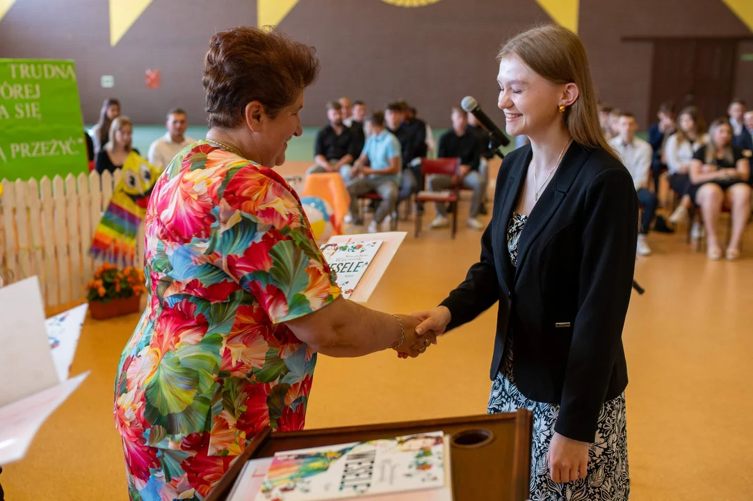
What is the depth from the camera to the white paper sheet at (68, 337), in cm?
112.3
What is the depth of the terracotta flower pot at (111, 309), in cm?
510.9
